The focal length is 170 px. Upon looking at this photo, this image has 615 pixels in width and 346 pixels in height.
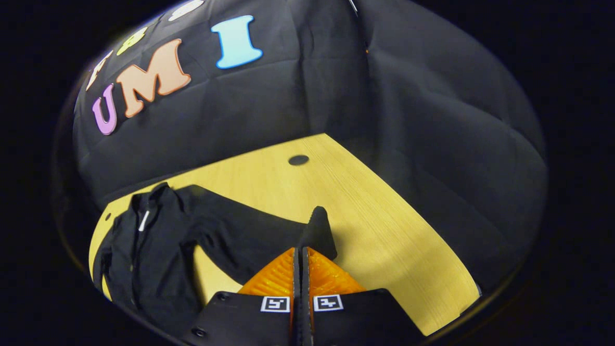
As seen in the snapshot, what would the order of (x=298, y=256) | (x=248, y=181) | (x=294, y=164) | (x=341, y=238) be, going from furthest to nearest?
1. (x=294, y=164)
2. (x=248, y=181)
3. (x=341, y=238)
4. (x=298, y=256)

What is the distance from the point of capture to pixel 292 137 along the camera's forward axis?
0.61 metres

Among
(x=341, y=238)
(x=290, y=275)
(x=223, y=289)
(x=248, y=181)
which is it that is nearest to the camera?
(x=290, y=275)

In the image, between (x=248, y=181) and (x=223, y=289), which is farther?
(x=248, y=181)

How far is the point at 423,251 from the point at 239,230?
28.6 centimetres

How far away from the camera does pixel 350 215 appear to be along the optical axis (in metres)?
0.26

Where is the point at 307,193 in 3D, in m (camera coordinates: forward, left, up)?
(0.314, -0.001, -0.043)

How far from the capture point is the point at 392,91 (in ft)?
1.82

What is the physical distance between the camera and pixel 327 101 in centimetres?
57.3

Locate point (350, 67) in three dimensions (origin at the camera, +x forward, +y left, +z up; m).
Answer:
(0.520, -0.169, 0.453)

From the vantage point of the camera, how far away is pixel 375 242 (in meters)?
0.21

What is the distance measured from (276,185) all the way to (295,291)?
0.942 ft

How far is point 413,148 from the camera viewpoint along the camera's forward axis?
59.2cm

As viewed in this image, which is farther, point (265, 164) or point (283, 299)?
point (265, 164)

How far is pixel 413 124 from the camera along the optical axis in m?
0.55

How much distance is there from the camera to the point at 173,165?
0.55 metres

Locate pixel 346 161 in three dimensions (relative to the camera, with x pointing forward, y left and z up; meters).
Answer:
(0.408, -0.095, 0.034)

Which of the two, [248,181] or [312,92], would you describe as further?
[312,92]

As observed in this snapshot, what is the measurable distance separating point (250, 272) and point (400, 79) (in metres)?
0.77

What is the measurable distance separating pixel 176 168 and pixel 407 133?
0.95 m

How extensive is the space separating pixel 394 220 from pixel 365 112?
55.0 cm

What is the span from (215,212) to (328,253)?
0.23 metres

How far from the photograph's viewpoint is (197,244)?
8.58 inches
